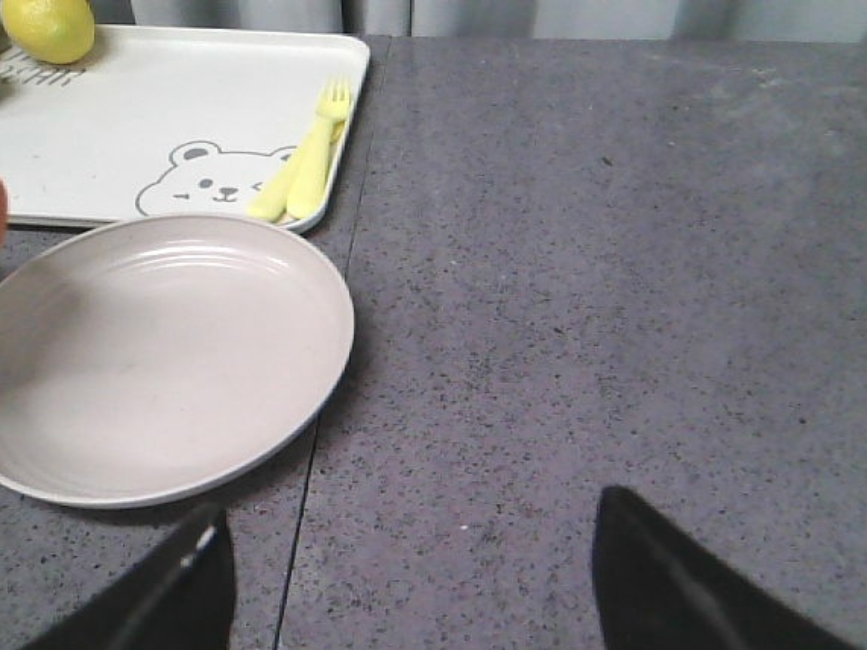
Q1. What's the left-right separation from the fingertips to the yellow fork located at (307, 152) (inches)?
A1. It's 2.9 in to the left.

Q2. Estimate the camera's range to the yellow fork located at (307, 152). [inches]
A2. 20.4 in from the camera.

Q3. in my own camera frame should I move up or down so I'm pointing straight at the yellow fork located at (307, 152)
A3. Needs to go up.

